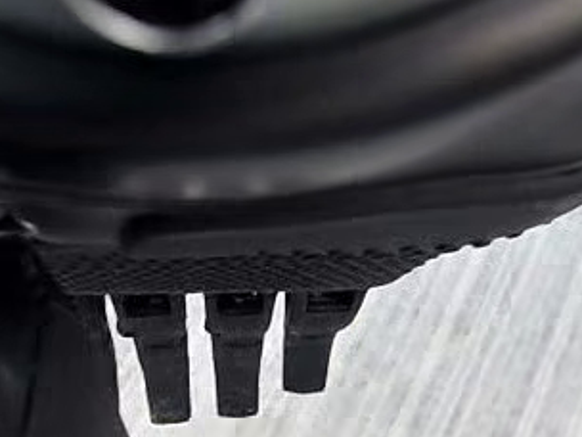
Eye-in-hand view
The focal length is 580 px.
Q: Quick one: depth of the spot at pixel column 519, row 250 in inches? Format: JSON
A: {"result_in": 26}
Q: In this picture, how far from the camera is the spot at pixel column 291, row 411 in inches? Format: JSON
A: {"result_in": 23}
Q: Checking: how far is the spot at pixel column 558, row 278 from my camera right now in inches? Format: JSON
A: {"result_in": 26}
